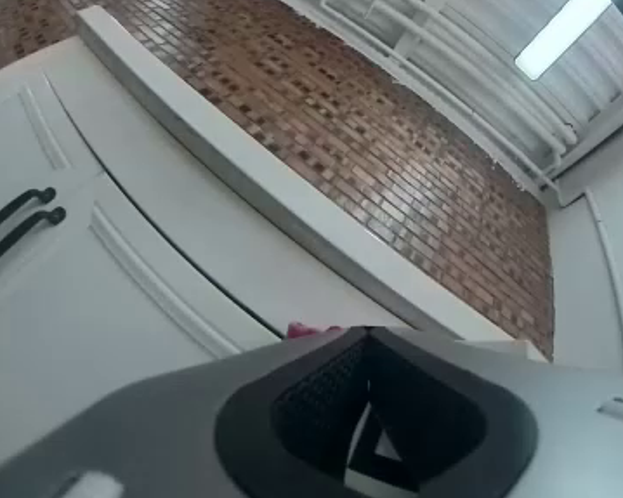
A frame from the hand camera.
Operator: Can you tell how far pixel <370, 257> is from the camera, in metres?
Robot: 0.292 metres
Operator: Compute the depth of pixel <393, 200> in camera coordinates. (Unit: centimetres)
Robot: 106.7 centimetres
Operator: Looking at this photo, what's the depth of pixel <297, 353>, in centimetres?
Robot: 9.2 centimetres
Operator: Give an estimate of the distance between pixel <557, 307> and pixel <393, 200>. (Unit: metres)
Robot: 1.175 metres
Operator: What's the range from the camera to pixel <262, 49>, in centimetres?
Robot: 124.1 centimetres
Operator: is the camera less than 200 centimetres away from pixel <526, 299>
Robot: yes
